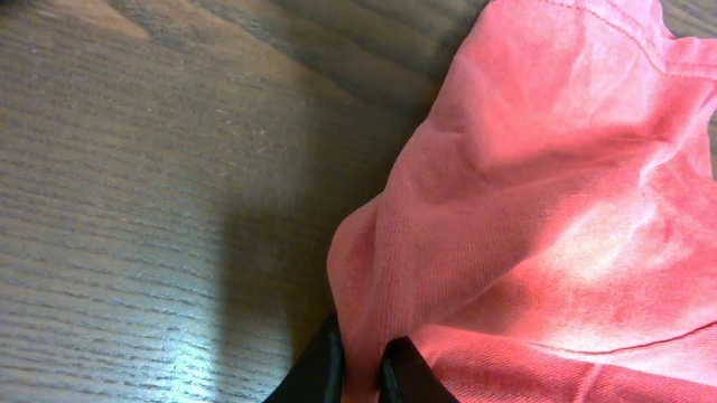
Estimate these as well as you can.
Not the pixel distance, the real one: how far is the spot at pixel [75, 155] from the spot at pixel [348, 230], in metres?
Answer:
0.094
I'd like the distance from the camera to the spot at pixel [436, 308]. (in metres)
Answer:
0.125
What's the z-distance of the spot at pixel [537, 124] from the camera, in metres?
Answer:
0.148
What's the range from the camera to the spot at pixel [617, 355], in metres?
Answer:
0.148
